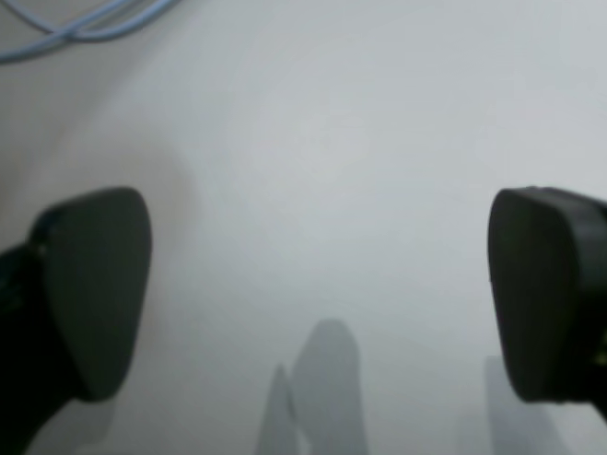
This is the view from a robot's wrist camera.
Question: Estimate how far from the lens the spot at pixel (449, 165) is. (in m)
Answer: Around 0.207 meters.

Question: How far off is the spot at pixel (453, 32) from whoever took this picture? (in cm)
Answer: Around 22.3 centimeters.

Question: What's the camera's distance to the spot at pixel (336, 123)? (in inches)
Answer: Around 8.8 inches.

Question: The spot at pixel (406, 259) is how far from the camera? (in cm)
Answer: Around 20.1 centimeters.

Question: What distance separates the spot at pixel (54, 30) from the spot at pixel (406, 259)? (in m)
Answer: Around 0.216 meters.

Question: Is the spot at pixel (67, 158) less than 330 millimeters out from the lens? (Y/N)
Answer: Y.

